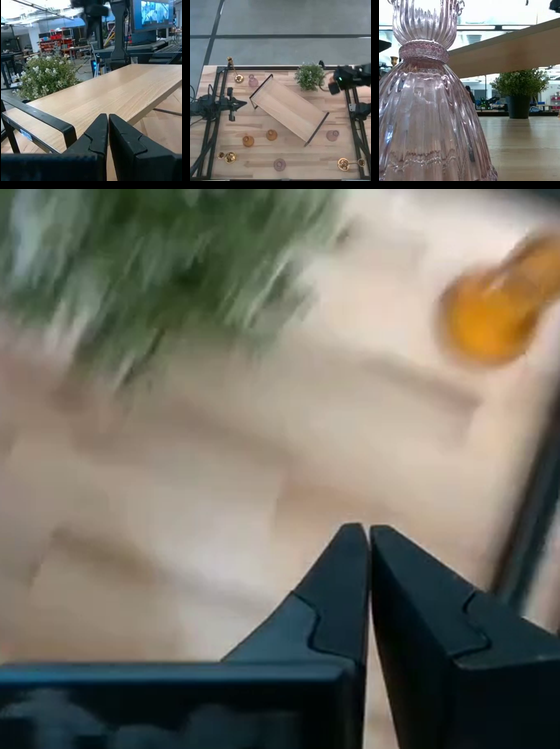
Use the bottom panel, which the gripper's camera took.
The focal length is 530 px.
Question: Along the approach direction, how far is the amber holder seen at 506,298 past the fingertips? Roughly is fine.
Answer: 0.27 m

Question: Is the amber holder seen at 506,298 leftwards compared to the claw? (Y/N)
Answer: N

